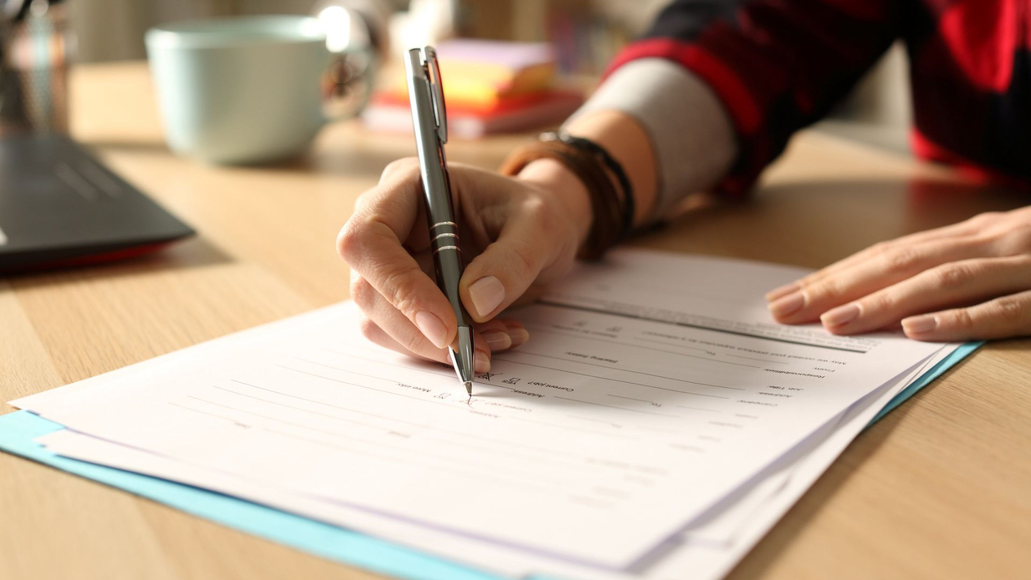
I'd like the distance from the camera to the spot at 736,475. 39.6cm
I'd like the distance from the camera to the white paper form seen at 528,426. 42.3cm
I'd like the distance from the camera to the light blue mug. 71.5cm
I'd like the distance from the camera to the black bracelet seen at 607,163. 59.3cm
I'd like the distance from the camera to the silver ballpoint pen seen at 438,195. 47.9cm
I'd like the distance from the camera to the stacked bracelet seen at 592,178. 58.4cm
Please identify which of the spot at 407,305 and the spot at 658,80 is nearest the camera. the spot at 407,305
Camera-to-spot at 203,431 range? 42.2cm
